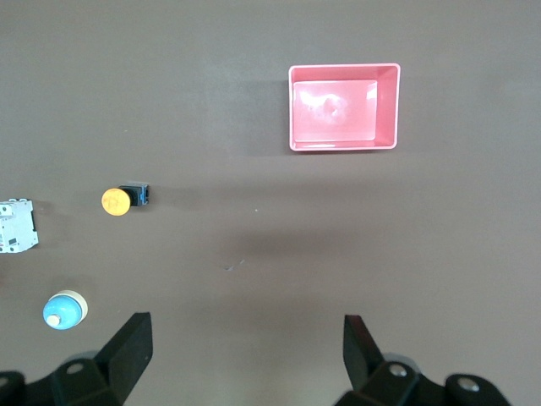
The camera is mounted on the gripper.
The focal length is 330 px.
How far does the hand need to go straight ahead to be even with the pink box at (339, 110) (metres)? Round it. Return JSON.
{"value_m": 0.35}

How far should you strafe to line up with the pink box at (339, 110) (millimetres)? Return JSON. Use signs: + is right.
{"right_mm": 116}

